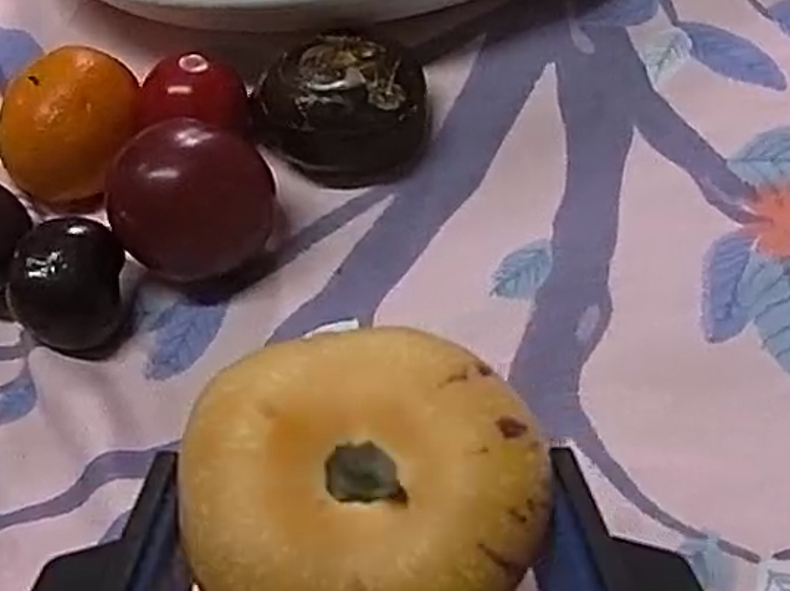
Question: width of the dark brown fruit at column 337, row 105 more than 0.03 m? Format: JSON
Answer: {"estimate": true}

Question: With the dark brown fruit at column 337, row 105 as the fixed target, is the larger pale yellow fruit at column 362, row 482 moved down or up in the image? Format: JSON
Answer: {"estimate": "up"}

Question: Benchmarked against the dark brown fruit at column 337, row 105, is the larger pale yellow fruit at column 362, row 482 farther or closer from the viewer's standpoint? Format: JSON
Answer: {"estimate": "closer"}

